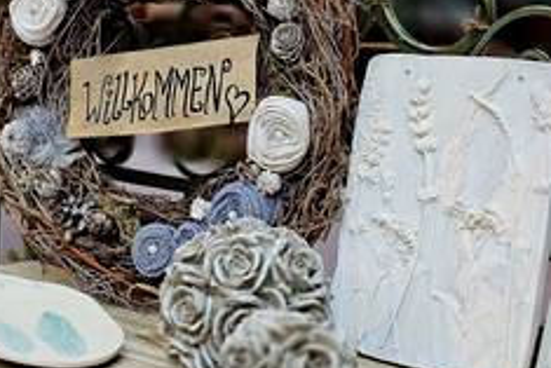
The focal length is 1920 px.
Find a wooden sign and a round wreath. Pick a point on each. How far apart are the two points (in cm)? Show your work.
Wooden sign: at (165, 87), depth ≈ 135.9 cm
Round wreath: at (106, 10), depth ≈ 142.5 cm
Difference across the image ≈ 6.9 cm
Depth difference = 142.5 - 135.9 = 6.6 cm
Straight-line distance = sqrt(difference across the image^2 + depth difference^2) = sqrt(6.9^2 + 6.6^2) = 9.5 cm
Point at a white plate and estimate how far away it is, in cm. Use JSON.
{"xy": [38, 326], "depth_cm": 124.6}
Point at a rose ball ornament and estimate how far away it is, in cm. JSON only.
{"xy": [235, 289], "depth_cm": 115.9}
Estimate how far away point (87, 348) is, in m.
1.230
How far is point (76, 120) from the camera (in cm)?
139.3
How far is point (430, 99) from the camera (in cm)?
126.0
